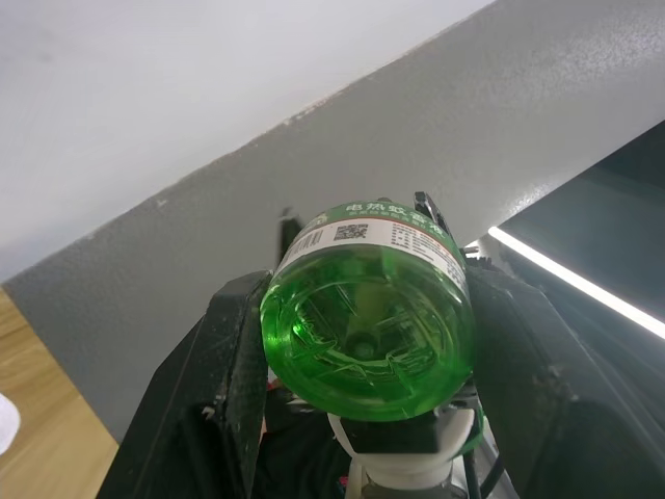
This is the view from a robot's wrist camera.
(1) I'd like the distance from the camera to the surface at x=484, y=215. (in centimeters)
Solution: ~81.4 centimeters
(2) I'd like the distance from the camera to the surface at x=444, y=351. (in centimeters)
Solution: ~8.2 centimeters
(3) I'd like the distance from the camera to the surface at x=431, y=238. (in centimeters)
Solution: ~8.7 centimeters
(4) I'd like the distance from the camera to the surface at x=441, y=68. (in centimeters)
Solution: ~71.6 centimeters
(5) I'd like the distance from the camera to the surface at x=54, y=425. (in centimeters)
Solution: ~42.1 centimeters
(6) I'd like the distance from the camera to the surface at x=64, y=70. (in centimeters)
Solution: ~23.2 centimeters
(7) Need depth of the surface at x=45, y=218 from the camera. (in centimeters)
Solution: ~46.1 centimeters
